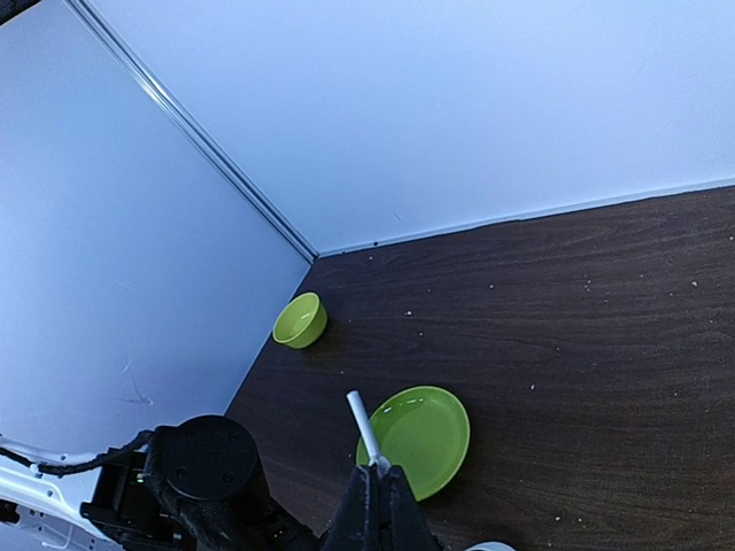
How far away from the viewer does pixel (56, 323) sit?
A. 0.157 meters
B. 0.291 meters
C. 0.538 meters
C.
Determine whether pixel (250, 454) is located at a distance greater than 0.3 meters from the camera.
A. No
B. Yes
A.
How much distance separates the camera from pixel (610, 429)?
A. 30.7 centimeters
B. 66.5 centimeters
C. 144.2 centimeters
A.
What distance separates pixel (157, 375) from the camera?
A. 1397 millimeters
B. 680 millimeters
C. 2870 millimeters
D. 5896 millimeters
B.
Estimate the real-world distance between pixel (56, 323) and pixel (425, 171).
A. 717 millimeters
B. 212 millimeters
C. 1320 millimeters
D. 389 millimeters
A.
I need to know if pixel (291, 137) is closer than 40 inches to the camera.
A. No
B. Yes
B.
